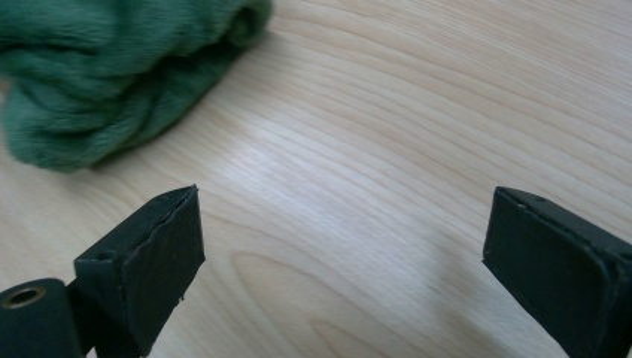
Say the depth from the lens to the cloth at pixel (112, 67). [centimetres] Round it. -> 12cm
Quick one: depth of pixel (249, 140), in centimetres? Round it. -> 14cm
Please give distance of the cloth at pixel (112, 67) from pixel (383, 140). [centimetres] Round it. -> 11cm
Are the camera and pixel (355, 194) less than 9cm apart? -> No
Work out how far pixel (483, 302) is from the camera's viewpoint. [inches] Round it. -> 4in
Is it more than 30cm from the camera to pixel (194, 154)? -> No
